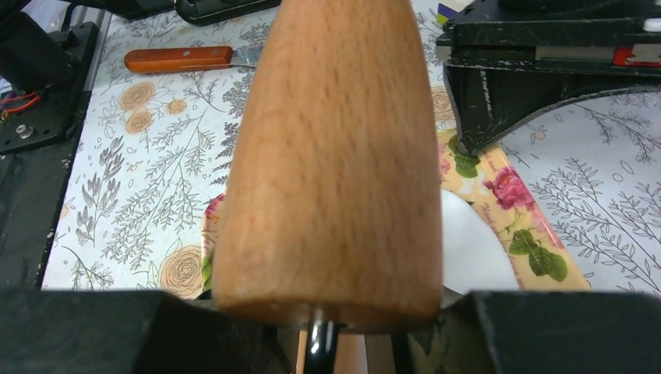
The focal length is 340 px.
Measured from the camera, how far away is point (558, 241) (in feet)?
0.63

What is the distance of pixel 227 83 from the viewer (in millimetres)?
334

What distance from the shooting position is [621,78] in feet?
0.47

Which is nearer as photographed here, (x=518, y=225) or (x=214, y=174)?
(x=518, y=225)

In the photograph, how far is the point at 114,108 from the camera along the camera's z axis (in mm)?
343

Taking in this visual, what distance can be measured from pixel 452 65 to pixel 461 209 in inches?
3.56

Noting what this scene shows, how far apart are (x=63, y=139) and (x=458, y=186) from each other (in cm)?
36.7

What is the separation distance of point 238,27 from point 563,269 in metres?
0.38

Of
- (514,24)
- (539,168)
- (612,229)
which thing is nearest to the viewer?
(514,24)

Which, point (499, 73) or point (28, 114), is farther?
point (28, 114)

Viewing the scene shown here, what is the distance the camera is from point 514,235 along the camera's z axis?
0.21 m

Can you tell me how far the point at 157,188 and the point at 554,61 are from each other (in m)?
0.28

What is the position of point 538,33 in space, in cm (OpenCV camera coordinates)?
(8.6, -6.6, 14.0)

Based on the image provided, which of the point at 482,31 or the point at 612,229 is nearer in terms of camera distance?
the point at 482,31

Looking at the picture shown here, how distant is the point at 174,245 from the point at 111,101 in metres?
0.20

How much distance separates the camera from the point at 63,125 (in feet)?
1.08

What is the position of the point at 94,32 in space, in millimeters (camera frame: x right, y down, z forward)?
(-299, -198, 416)

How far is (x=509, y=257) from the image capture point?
205 millimetres

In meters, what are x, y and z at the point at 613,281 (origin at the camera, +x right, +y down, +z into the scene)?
(0.161, 0.052, 0.192)

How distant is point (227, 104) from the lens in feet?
1.05

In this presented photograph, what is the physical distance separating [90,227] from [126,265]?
0.180 ft

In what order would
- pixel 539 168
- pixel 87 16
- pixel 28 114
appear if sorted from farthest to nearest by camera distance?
pixel 87 16 → pixel 28 114 → pixel 539 168

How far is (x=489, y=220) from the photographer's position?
21.7cm
